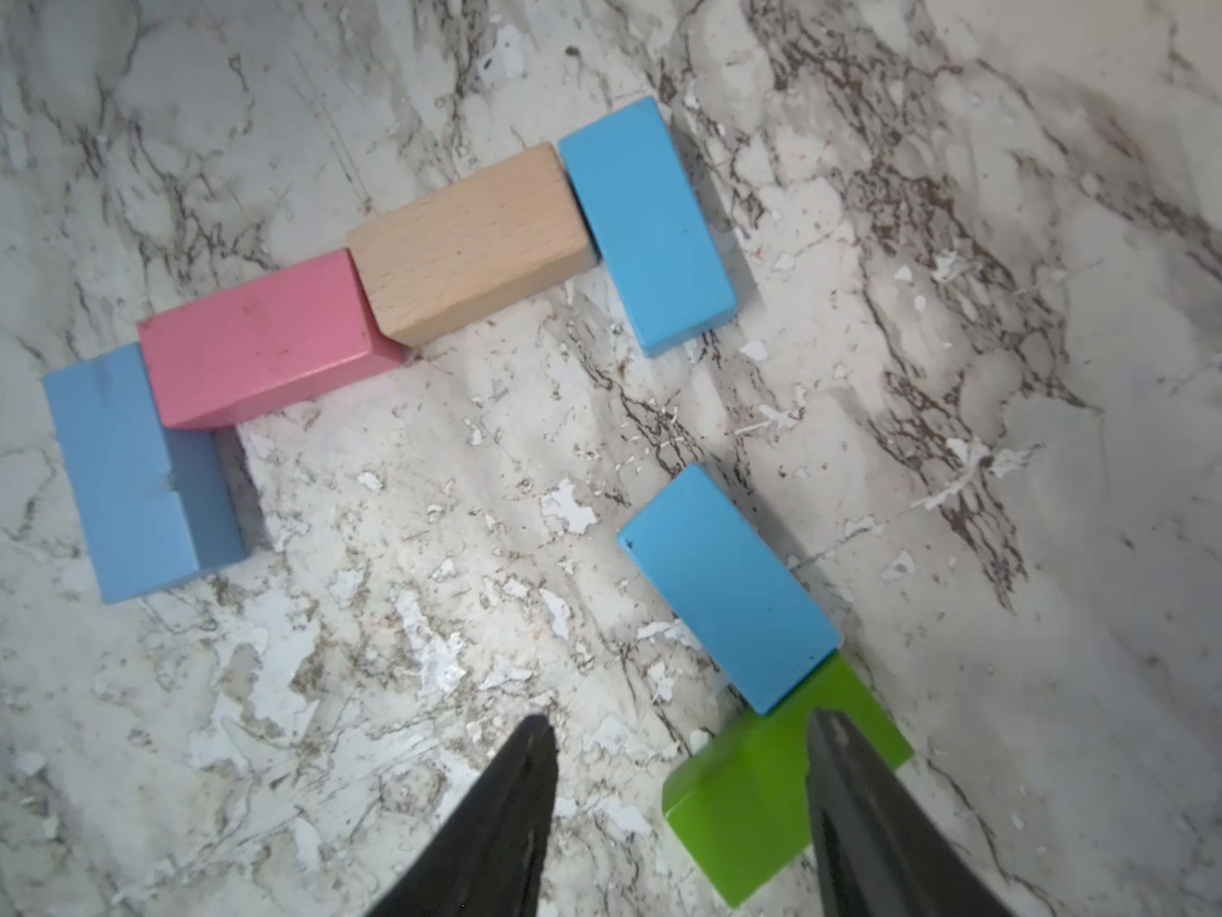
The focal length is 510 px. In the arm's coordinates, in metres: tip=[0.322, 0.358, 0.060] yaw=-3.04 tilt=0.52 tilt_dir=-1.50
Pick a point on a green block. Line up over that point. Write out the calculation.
Green block: at (749, 802)
Going straight down, the gripper lands at: (670, 657)
Gap right in the picture ~ 0.020 m
Gap up in the picture ~ -0.029 m
Picture right, in the arm's axes = (cos(yaw), sin(yaw)) = (cos(-3.04), sin(-3.04)) = (-0.995, -0.101)
Picture up, in the arm's axes = (-sin(yaw), cos(yaw)) = (0.101, -0.995)
Move = gap right * picture right + gap up * picture up = 0.020 * (-0.995, -0.101) + (-0.029) * (0.101, -0.995) = (-0.023, 0.027) m
Target = tip + move = (0.322, 0.358) + (-0.023, 0.027) = (0.299, 0.385) m
Length of the move = sqrt((-0.023)**2 + 0.027**2) = 0.035 m
Lined up before moving (within 0.02 m)? 0.035 >= 0.02, so no
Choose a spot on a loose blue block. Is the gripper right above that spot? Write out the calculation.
Loose blue block: at (728, 587)
Going straight down, the gripper lands at: (670, 657)
Gap right in the picture ~ 0.014 m
Gap up in the picture ~ 0.022 m
Picture right, in the arm's axes = (cos(yaw), sin(yaw)) = (cos(-3.04), sin(-3.04)) = (-0.995, -0.101)
Picture up, in the arm's axes = (-sin(yaw), cos(yaw)) = (0.101, -0.995)
Move = gap right * picture right + gap up * picture up = 0.014 * (-0.995, -0.101) + 0.022 * (0.101, -0.995) = (-0.012, -0.023) m
Target = tip + move = (0.322, 0.358) + (-0.012, -0.023) = (0.310, 0.335) m
Length of the move = sqrt((-0.012)**2 + (-0.023)**2) = 0.026 m
Lined up (within 0.02 m)? 0.026 >= 0.02, so no
